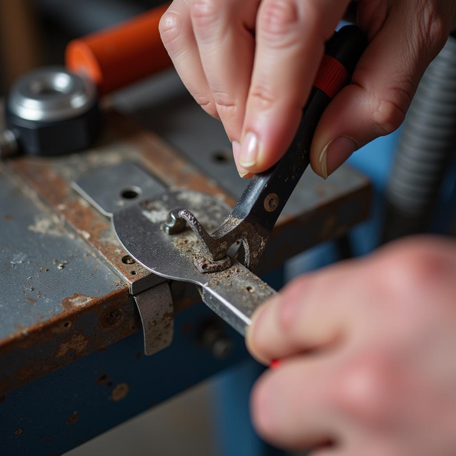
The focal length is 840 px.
- From the camera's point of view, is the bolt at pixel (216, 340) or the black tool handle at pixel (303, 140) farther away?
- The bolt.
- Identify the one closer to the camera: the spot at (59, 104) or the weathered metal plate at pixel (182, 252).
- The weathered metal plate at pixel (182, 252).
- Calculate the distance from the bolt at pixel (216, 340) to the hooked metal tool at pixel (247, 217).
- 8.6 cm.
- Ranking the spot at (171, 159) and the hooked metal tool by distance from the camera, which comes out farther?
- The spot at (171, 159).
- I want to know how far the spot at (295, 52) is from the camera.
- 26.0 cm.
- Range to the spot at (443, 128)?
- 36.9 cm.
- Find the distance between the weathered metal plate at pixel (182, 252) and the black tool handle at pixel (303, 140).
- 5.7 cm.
